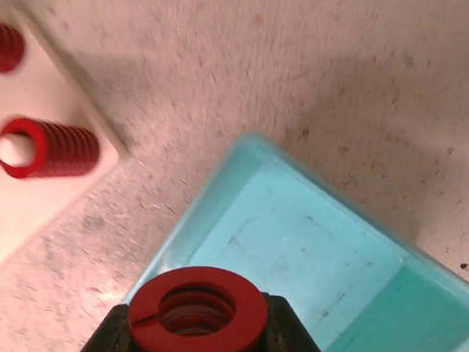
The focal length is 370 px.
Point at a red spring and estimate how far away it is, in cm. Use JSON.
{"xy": [198, 318], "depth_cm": 9.4}
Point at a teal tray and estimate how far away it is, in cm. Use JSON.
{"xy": [392, 318], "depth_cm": 17.0}
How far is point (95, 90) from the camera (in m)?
0.229
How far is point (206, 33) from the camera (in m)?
0.209
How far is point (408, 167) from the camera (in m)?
0.187
